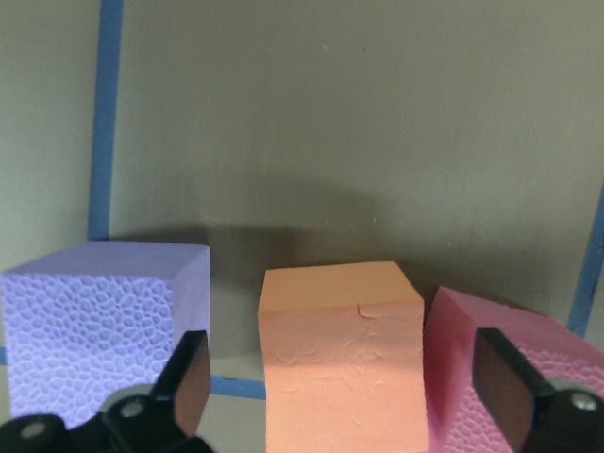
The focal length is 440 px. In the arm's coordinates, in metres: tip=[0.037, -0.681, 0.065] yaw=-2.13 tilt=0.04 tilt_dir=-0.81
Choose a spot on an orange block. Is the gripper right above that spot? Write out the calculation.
Orange block: at (341, 326)
Where the gripper would land: (341, 332)
Offset right in the picture ≈ 0.000 m
Offset up in the picture ≈ 0.002 m
Picture right, in the arm's axes = (cos(yaw), sin(yaw)) = (cos(-2.13), sin(-2.13)) = (-0.531, -0.848)
Picture up, in the arm's axes = (-sin(yaw), cos(yaw)) = (0.848, -0.531)
Move = offset right × picture right + offset up × picture up = 0.000 × (-0.531, -0.848) + 0.002 × (0.848, -0.531) = (0.002, -0.001) m
Goal = tip + move = (0.037, -0.681) + (0.002, -0.001) = (0.039, -0.682) m
Distance to move = √(0.002² + (-0.001)²) = 0.002 m
Lined up (within 0.02 m)? 0.002 < 0.02, so yes
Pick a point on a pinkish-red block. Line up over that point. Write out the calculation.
Pinkish-red block: at (462, 427)
Where the gripper would land: (341, 332)
Offset right in the picture ≈ 0.046 m
Offset up in the picture ≈ -0.040 m
Picture right, in the arm's axes = (cos(yaw), sin(yaw)) = (cos(-2.13), sin(-2.13)) = (-0.531, -0.848)
Picture up, in the arm's axes = (-sin(yaw), cos(yaw)) = (0.848, -0.531)
Move = offset right × picture right + offset up × picture up = 0.046 × (-0.531, -0.848) + (-0.040) × (0.848, -0.531) = (-0.058, -0.018) m
Goal = tip + move = (0.037, -0.681) + (-0.058, -0.018) = (-0.021, -0.699) m
Distance to move = √((-0.058)² + (-0.018)²) = 0.061 m
Lined up already (within 0.02 m)? 0.061 ≥ 0.02, so no
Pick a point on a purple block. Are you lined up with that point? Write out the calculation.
Purple block: at (97, 311)
Where the gripper would land: (341, 332)
Offset right in the picture ≈ -0.085 m
Offset up in the picture ≈ 0.011 m
Picture right, in the arm's axes = (cos(yaw), sin(yaw)) = (cos(-2.13), sin(-2.13)) = (-0.531, -0.848)
Picture up, in the arm's axes = (-sin(yaw), cos(yaw)) = (0.848, -0.531)
Move = offset right × picture right + offset up × picture up = -0.085 × (-0.531, -0.848) + 0.011 × (0.848, -0.531) = (0.054, 0.066) m
Goal = tip + move = (0.037, -0.681) + (0.054, 0.066) = (0.091, -0.615) m
Distance to move = √(0.054² + 0.066²) = 0.085 m
Lined up (within 0.02 m)? 0.085 ≥ 0.02, so no
